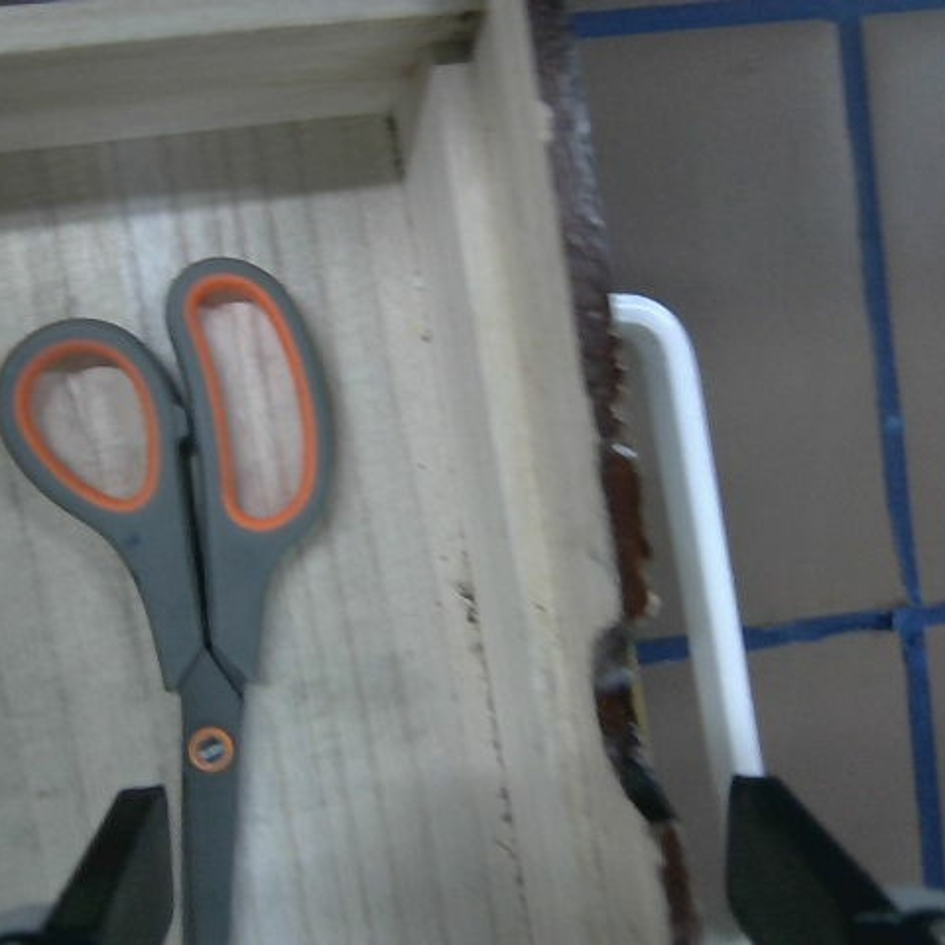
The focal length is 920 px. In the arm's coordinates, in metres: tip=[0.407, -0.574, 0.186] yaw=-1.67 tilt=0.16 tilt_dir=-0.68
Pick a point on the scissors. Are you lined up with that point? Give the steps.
Scissors: pixel (201, 562)
Where the gripper would land: (393, 701)
Error right in the image: about -0.048 m
Error up in the image: about 0.038 m
Image right, in the arm's axes = (cos(yaw), sin(yaw)) = (cos(-1.67), sin(-1.67)) = (-0.099, -0.995)
Image up, in the arm's axes = (-sin(yaw), cos(yaw)) = (0.995, -0.099)
Move = error right * image right + error up * image up = -0.048 * (-0.099, -0.995) + 0.038 * (0.995, -0.099) = (0.043, 0.044) m
Goal = tip + move = (0.407, -0.574) + (0.043, 0.044) = (0.450, -0.530) m
Distance to move = sqrt(0.043^2 + 0.044^2) = 0.062 m
Lined up (within 0.02 m)? 0.062 >= 0.02, so no
